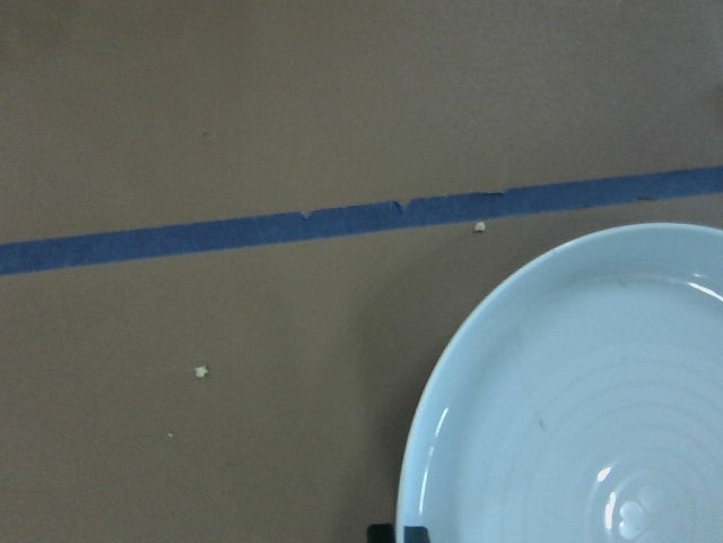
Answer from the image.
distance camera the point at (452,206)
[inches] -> Looks like 7.0 inches.
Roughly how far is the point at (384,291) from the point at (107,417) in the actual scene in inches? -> About 3.7 inches, straight-line.
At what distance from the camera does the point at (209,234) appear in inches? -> That's 6.7 inches.
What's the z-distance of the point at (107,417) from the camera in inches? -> Estimated at 6.3 inches.
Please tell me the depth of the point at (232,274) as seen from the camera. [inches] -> Roughly 6.6 inches.
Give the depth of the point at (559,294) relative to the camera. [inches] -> The depth is 6.5 inches.
